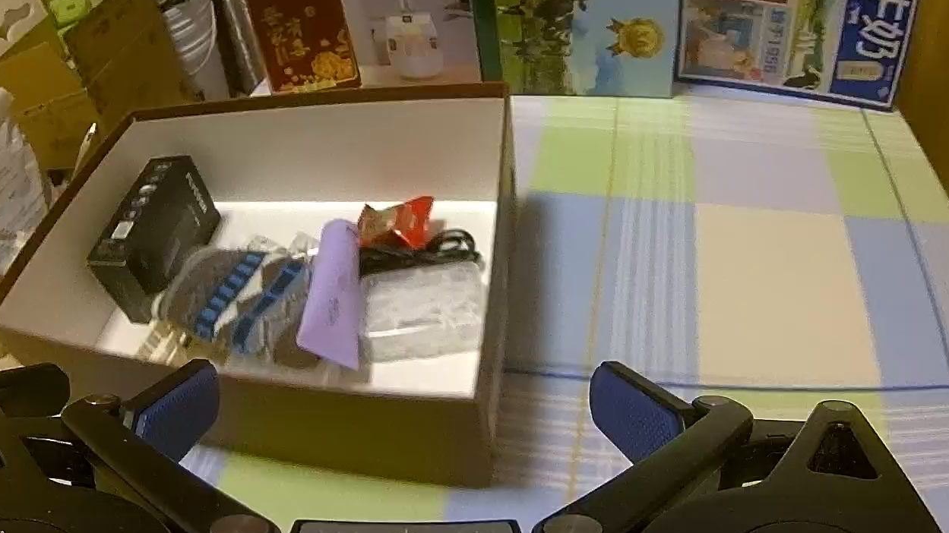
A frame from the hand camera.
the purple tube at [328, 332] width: 3.4 centimetres.
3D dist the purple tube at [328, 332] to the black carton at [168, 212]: 18.6 centimetres.
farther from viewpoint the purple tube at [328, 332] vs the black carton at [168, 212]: The black carton.
